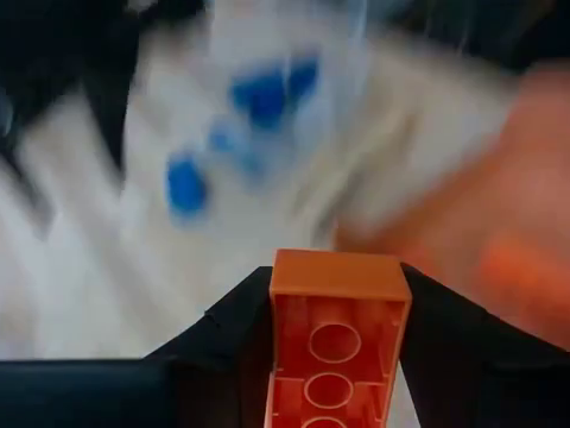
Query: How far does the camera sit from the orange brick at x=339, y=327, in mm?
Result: 88 millimetres
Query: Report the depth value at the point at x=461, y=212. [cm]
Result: 29.8 centimetres
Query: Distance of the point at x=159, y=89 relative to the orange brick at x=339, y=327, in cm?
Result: 50.3 centimetres
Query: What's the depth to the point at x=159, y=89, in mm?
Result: 517 millimetres
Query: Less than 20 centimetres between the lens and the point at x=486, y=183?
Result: Nope
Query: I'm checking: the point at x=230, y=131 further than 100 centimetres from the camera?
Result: Nope
